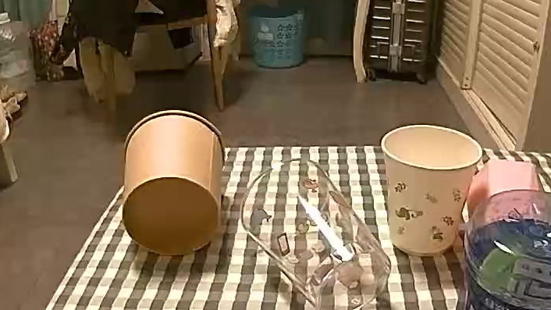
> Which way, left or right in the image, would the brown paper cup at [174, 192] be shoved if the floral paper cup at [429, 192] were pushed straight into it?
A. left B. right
A
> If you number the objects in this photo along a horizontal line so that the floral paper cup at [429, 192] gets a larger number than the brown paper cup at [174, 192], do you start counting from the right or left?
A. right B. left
B
